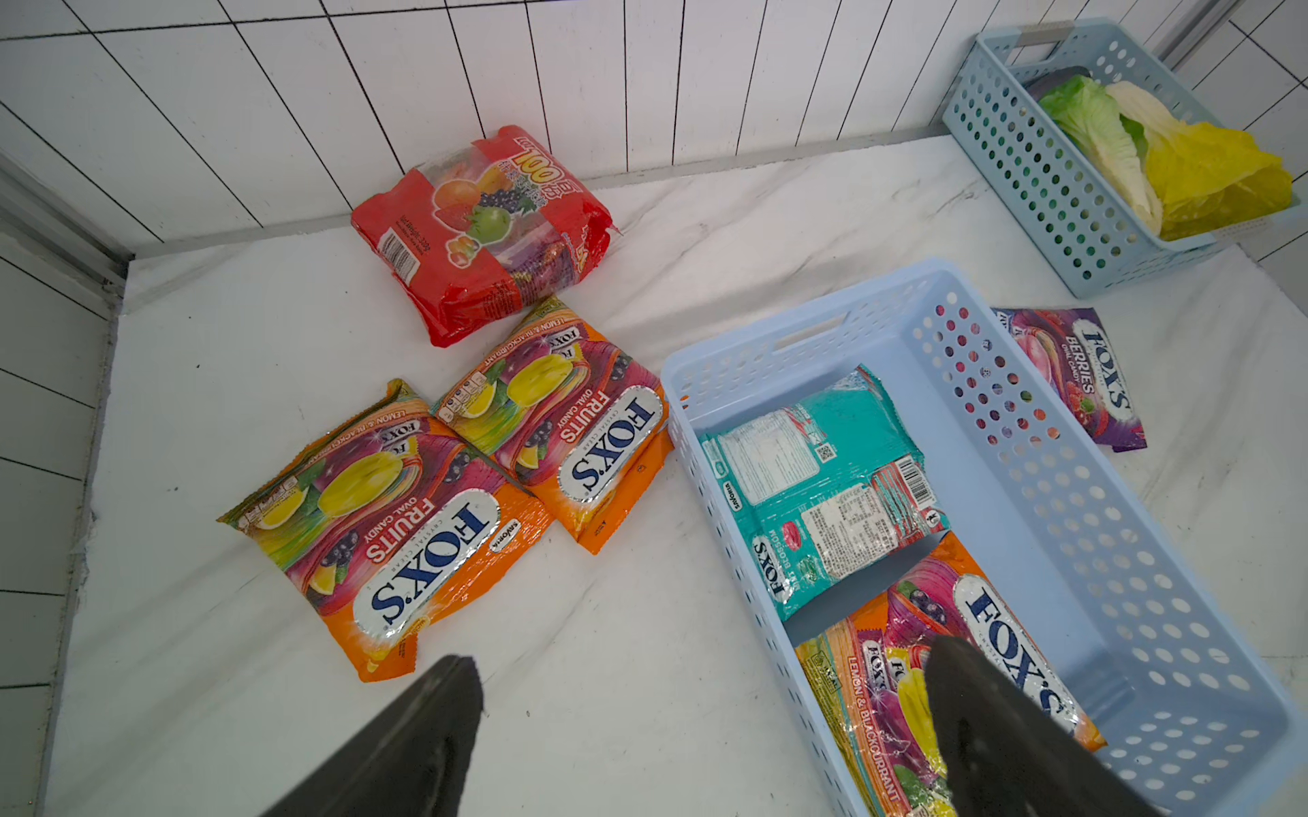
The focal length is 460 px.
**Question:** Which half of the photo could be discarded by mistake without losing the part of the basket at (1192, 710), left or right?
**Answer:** Left.

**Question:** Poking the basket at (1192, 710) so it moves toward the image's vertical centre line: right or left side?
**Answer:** Right.

